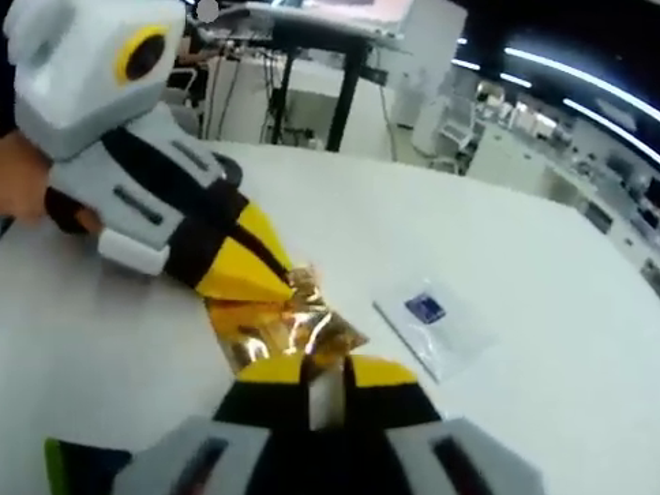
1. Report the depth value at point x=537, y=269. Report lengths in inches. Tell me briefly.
Point x=537, y=269 is at a depth of 10 inches.
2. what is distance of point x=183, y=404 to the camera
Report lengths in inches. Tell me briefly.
By my estimate, point x=183, y=404 is 4 inches from the camera.
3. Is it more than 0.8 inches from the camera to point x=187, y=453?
yes
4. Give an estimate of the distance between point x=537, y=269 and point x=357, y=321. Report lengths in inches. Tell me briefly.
distance from point x=537, y=269 to point x=357, y=321 is roughly 9 inches
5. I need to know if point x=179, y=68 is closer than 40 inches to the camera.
no
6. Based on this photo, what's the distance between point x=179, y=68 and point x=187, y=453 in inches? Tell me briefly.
The distance of point x=179, y=68 from point x=187, y=453 is about 88 inches.
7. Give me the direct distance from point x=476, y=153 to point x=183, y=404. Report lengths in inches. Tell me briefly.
Between point x=476, y=153 and point x=183, y=404, the distance is 117 inches.
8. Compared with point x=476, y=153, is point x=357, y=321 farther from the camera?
no
